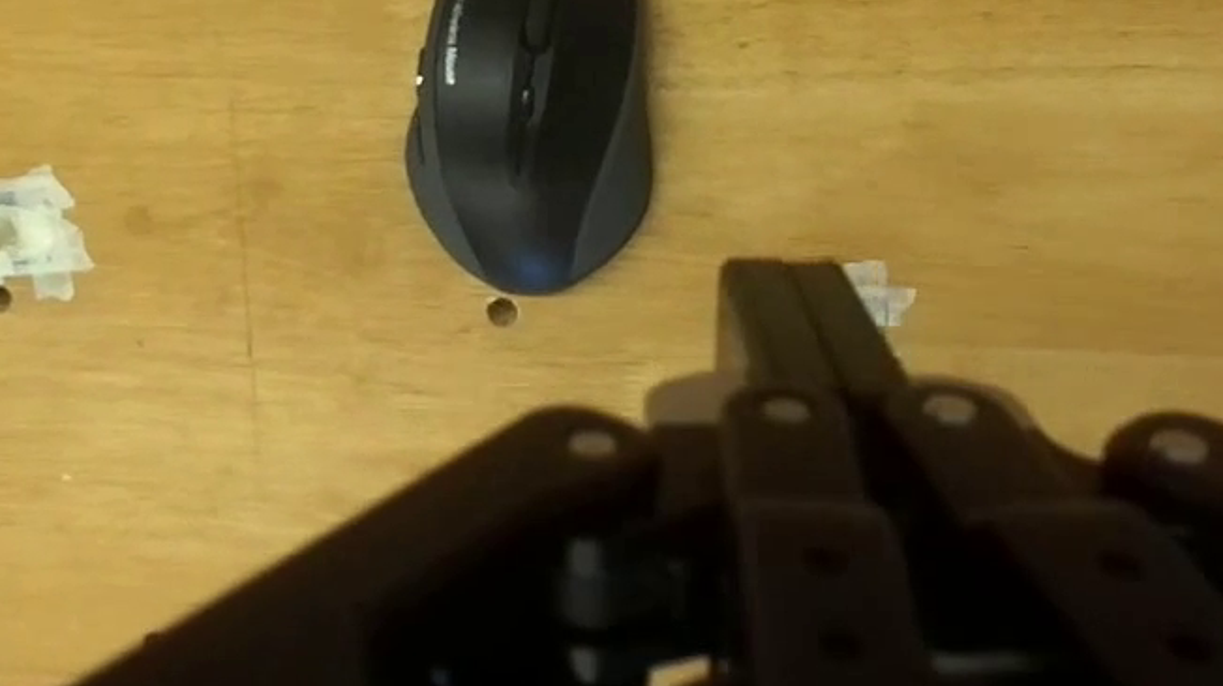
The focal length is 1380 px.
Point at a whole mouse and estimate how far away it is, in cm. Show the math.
Position in the image: (528, 117)
Endpoints: (411, 117), (649, 117)
Size in the image = 649 - 411 = 238 px
Actual size ≈ 6.7 cm
Distance from the camera = focal length · actual size / size in the image = 1380 · 6.7 / 238 = 38.8 cm
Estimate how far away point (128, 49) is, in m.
0.41
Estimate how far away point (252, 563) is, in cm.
46.2
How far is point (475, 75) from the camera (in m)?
0.37
